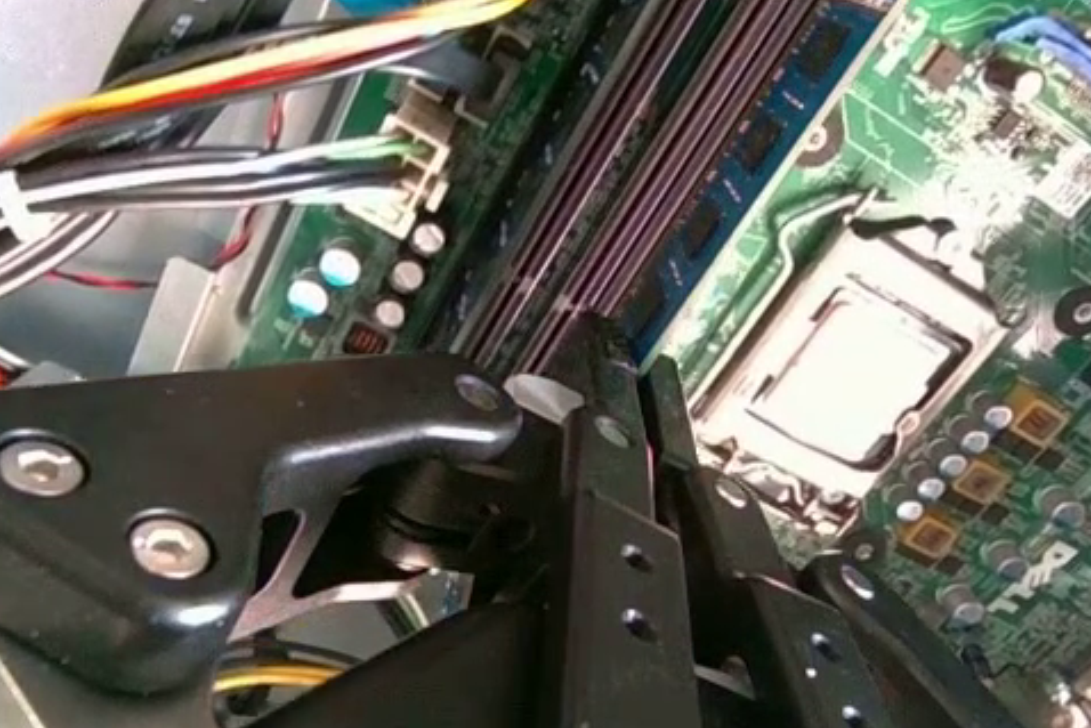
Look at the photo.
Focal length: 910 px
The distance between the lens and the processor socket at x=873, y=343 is 192 mm.
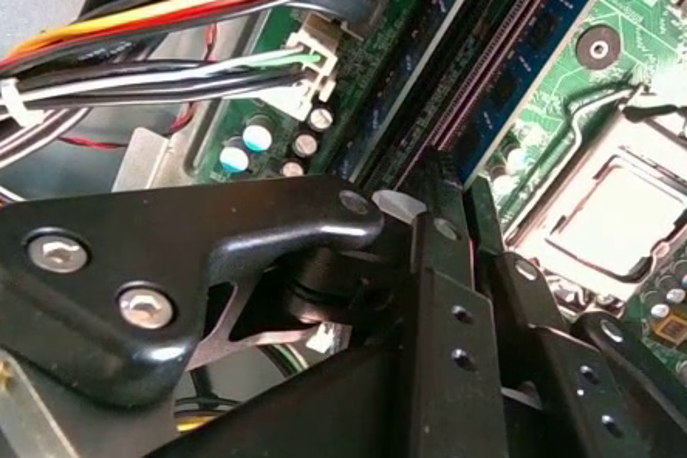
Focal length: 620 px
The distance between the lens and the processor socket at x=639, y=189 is 181 mm.
